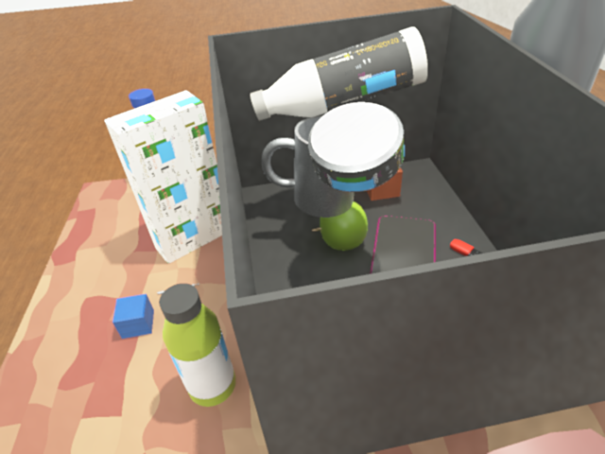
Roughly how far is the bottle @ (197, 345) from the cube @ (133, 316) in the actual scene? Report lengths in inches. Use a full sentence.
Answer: The distance of the bottle @ (197, 345) from the cube @ (133, 316) is about 5.4 inches.
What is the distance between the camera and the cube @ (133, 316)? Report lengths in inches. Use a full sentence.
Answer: From the viewpoint of this photo, the cube @ (133, 316) is 17.9 inches away.
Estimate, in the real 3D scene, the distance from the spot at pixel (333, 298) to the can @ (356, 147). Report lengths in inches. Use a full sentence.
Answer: The segment joining the spot at pixel (333, 298) and the can @ (356, 147) has a length of 7.5 inches.
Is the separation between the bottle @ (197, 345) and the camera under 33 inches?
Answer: Yes.
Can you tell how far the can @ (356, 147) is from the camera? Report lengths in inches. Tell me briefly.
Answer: Measured from the camera, the can @ (356, 147) is 15.1 inches away.
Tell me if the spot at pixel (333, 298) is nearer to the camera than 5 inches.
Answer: No.
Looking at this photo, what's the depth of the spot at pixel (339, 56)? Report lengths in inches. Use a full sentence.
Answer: From the lens, the spot at pixel (339, 56) is about 18.1 inches away.
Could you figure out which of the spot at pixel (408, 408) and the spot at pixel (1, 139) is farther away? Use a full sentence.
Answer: Between the spot at pixel (1, 139) and the spot at pixel (408, 408), the one that lies farther from the camera is the spot at pixel (1, 139).
